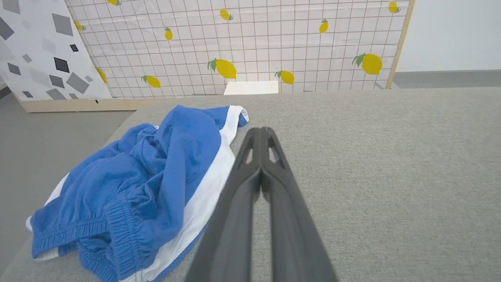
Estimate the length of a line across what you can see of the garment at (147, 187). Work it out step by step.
Actual size: about 23.8 cm
Edge pixels: (82, 266), (214, 108)
Apparent size = sqrt((214 - 82)^2 + (266 - 108)^2) = 206 px
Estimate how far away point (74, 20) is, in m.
0.865
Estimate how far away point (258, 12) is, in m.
0.807
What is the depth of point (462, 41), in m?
0.976
